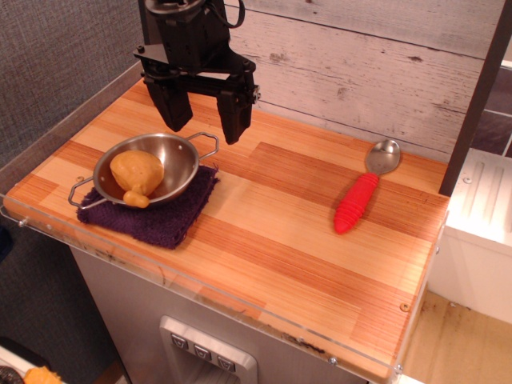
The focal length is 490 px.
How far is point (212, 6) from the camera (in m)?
0.336
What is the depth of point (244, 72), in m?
0.331
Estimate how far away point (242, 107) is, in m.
0.356
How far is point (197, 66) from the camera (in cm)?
34.0
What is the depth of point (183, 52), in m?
0.337
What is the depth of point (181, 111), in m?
0.403
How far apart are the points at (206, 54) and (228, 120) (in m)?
0.050
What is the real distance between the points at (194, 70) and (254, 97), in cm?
4.6
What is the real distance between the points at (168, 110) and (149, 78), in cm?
3.0
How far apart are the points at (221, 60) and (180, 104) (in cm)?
7.0
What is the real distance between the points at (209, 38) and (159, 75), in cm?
5.5
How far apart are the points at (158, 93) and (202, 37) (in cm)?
6.4
